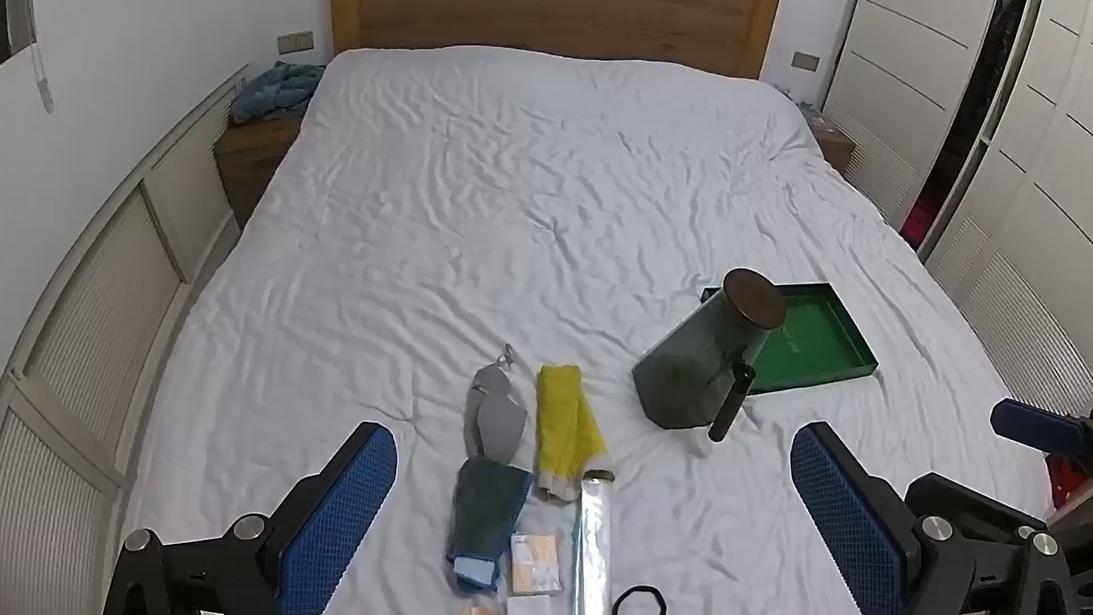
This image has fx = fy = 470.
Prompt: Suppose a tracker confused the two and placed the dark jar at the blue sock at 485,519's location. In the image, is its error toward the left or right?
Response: left

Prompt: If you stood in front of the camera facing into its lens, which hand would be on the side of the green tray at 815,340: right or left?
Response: left

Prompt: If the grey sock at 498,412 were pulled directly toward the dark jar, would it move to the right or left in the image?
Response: right

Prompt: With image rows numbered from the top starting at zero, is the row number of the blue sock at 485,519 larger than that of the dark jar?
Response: yes

